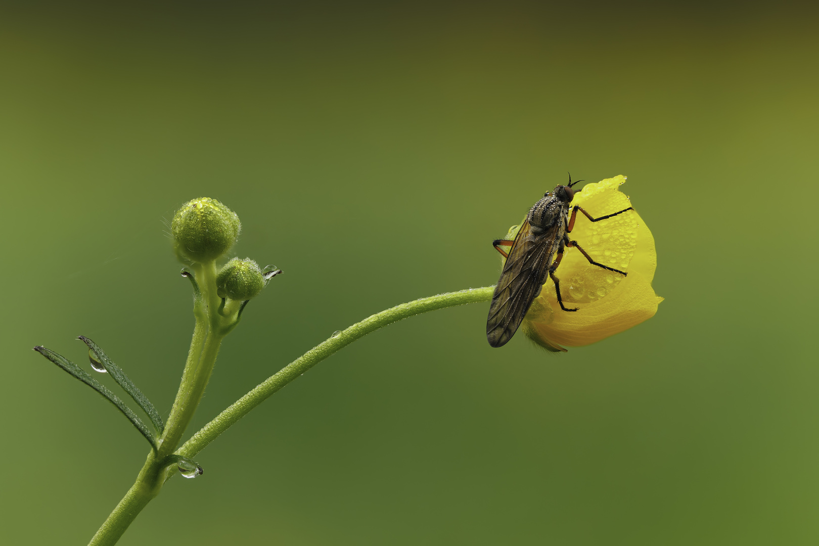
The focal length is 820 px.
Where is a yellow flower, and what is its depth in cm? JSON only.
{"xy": [594, 281], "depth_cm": 5.8}
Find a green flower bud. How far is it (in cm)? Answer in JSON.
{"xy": [204, 230], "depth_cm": 5.4}
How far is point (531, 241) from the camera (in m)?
0.065
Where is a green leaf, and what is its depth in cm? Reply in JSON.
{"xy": [100, 390], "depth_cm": 4.7}
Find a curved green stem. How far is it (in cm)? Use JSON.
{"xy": [321, 355], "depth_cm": 5.3}
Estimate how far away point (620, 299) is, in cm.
5.8
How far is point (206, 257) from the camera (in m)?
0.055
